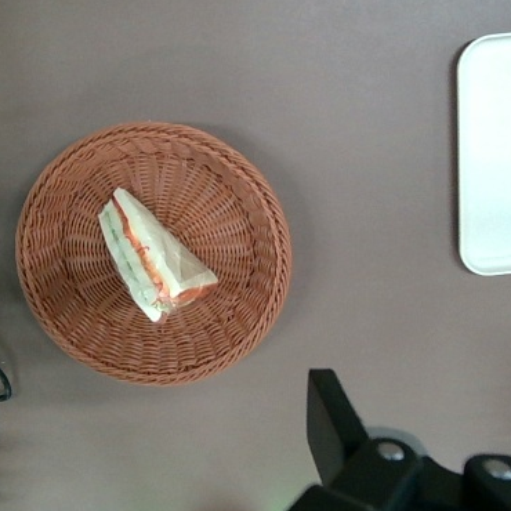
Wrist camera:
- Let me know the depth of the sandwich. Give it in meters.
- 0.521 m
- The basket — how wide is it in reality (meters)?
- 0.292 m
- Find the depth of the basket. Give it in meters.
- 0.606 m
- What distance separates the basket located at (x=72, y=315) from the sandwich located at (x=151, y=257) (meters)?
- 0.152 m
